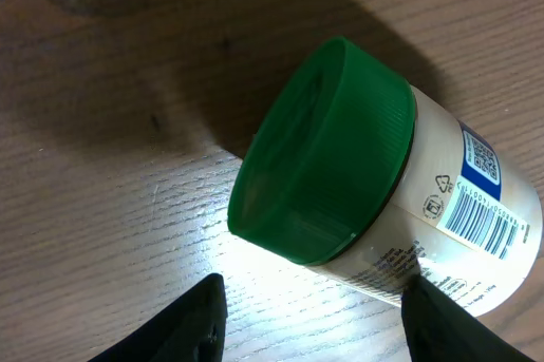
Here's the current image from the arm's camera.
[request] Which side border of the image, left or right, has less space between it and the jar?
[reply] right
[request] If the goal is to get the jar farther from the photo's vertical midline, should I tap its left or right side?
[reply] left
